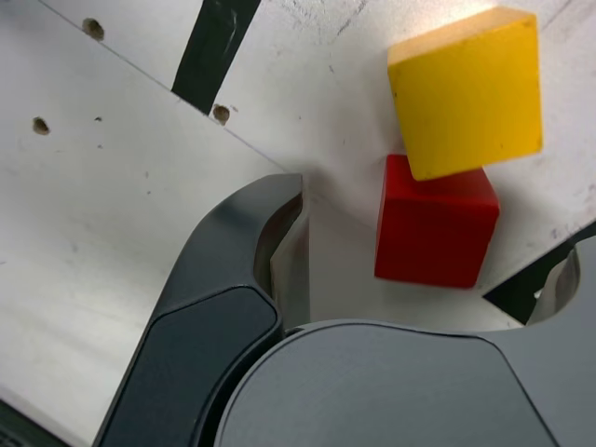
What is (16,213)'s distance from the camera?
23.2cm

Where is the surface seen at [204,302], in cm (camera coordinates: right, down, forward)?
(-1.8, 1.6, 7.3)

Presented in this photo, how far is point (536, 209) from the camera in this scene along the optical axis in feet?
0.53

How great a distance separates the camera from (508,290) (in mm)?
188

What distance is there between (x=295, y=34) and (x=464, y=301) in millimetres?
159

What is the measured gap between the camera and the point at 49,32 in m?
0.16

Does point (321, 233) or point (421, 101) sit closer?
point (421, 101)

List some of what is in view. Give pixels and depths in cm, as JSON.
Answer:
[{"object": "small matte yellow cube", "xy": [467, 88], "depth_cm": 10.4}]

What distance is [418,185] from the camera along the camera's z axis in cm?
13.1

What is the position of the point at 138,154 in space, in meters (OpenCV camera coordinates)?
(-0.082, -0.036, 0.189)

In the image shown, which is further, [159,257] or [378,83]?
[159,257]

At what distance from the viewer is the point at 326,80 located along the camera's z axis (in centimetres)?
15.0

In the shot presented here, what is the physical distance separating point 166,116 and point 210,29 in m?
0.05

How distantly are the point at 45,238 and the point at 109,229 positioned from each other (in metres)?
0.06

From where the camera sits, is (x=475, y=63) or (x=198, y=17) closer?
(x=475, y=63)

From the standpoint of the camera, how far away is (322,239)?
0.20 metres

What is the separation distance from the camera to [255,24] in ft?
0.47

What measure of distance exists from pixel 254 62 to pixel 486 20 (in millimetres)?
87
